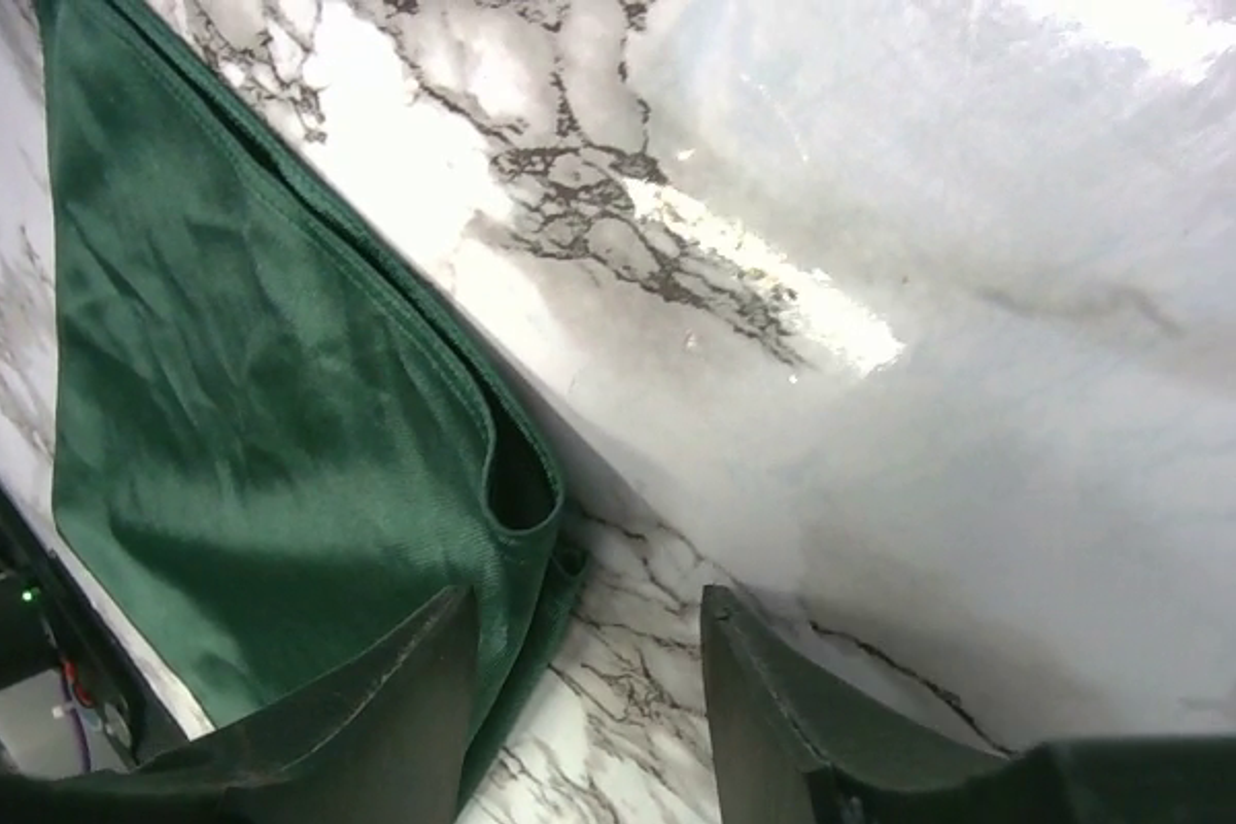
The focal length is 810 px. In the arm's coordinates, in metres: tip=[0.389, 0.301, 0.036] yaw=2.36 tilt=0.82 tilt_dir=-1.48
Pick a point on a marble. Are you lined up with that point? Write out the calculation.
Marble: at (872, 299)
Going straight down, the gripper lands at: (644, 571)
Gap right in the image ≈ 0.042 m
Gap up in the image ≈ 0.057 m
Image right, in the arm's axes = (cos(yaw), sin(yaw)) = (cos(2.36), sin(2.36)) = (-0.710, 0.704)
Image up, in the arm's axes = (-sin(yaw), cos(yaw)) = (-0.704, -0.710)
Move = gap right * image right + gap up * image up = 0.042 * (-0.710, 0.704) + 0.057 * (-0.704, -0.710) = (-0.070, -0.011) m
New position = tip + move = (0.389, 0.301) + (-0.070, -0.011) = (0.319, 0.290) m
Distance to move = sqrt((-0.070)^2 + (-0.011)^2) = 0.071 m
Lined up (within 0.02 m)? 0.071 >= 0.02, so no
